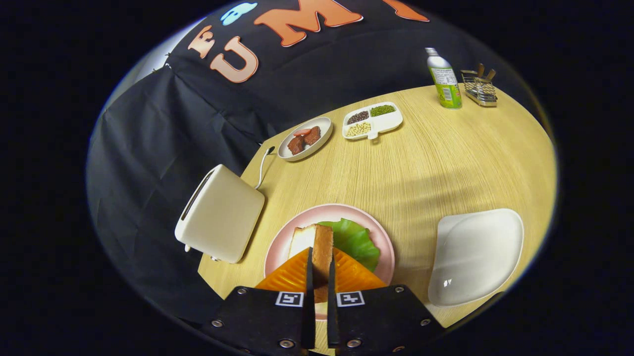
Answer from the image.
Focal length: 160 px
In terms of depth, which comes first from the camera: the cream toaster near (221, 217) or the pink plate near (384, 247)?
The pink plate is nearer.
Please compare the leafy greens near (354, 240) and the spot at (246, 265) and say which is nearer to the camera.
Going with the leafy greens near (354, 240).
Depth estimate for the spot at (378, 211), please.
The depth is 23.3 cm.
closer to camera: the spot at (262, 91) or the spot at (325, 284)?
The closer one is the spot at (325, 284).
